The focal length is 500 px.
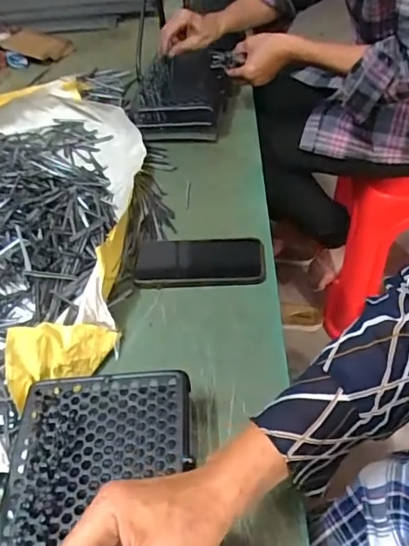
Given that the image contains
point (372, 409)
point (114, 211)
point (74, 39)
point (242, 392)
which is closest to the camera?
point (372, 409)

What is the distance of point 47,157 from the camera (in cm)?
84.0

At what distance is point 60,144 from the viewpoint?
89.9cm

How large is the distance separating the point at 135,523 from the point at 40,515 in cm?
12.2

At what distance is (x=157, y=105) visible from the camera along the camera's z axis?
853mm

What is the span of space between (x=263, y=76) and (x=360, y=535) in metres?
0.681

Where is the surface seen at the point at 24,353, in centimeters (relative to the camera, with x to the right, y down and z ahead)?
(-17.5, 7.8, 48.6)

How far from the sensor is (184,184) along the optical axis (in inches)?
31.14

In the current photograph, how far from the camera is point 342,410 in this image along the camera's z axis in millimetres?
355

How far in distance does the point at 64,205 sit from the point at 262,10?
2.004 ft

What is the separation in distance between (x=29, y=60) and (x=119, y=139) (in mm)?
502

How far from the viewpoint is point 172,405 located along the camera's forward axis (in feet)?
1.449

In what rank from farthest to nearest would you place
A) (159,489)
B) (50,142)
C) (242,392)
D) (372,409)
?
(50,142) → (242,392) → (372,409) → (159,489)

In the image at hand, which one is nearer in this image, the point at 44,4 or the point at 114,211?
the point at 114,211

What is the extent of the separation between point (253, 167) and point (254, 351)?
1.177 feet

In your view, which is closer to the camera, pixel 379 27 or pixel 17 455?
pixel 17 455

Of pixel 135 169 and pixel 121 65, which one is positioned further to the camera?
pixel 121 65

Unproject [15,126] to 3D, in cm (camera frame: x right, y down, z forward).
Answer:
(-36.9, -28.5, 96.3)

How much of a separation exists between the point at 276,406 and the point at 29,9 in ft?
4.656

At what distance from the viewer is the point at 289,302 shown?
138.2 centimetres

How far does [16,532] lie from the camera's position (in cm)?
37.7

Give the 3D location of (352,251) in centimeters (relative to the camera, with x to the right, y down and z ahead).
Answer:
(34.2, -5.0, 115.6)

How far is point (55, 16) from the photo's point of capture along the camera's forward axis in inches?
54.36
